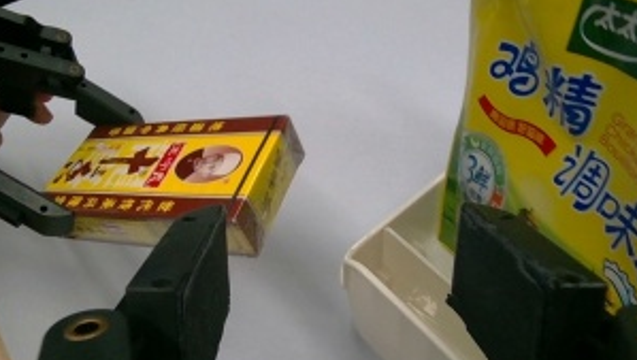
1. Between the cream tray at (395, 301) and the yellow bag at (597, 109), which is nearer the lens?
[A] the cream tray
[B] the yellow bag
[B] the yellow bag
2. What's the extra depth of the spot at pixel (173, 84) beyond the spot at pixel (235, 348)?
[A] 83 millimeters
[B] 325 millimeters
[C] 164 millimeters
[C] 164 millimeters
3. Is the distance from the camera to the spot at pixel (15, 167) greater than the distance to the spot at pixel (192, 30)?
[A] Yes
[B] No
[B] No
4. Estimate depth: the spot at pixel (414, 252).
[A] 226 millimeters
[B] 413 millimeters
[A] 226 millimeters
